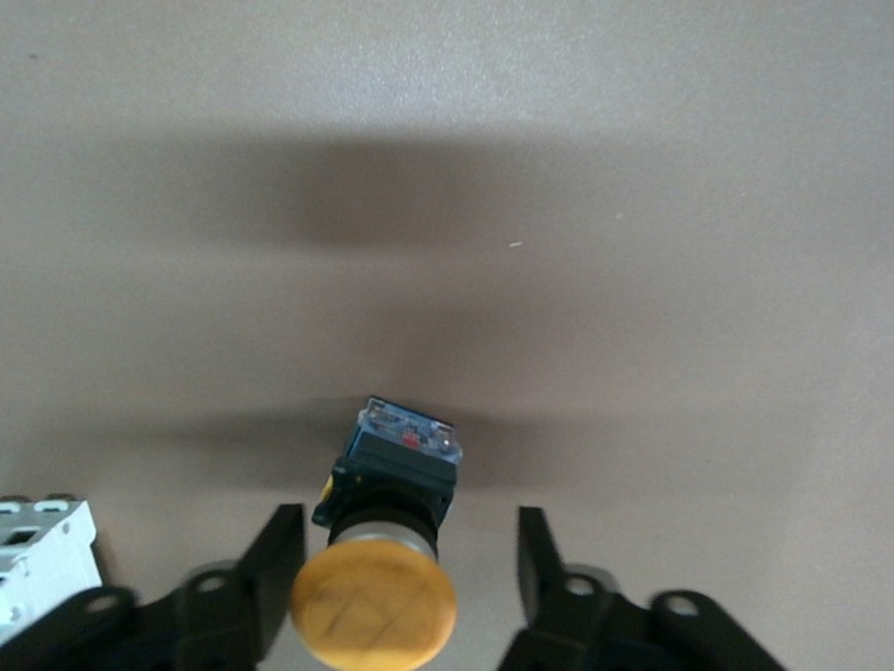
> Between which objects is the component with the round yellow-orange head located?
Between the two black gripper fingers
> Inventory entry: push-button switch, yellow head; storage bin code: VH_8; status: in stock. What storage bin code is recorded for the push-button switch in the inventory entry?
The recorded storage bin code is VH_8.
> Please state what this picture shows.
The picture shows a push-button switch with a round yellow-orange head lying on a plain greyish surface between the black fingers of a gripper, with part of a white component at the left edge.
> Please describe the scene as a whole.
A plain, slightly glossy grey-beige surface fills most of the view, with soft dark shadows across it. Near the bottom, a push-button component with a yellow-orange round head, a metallic collar and a dark body with a clear end lies between two black gripper fingers. Part of a white component is visible at the lower left.
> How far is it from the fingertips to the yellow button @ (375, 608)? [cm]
4.5
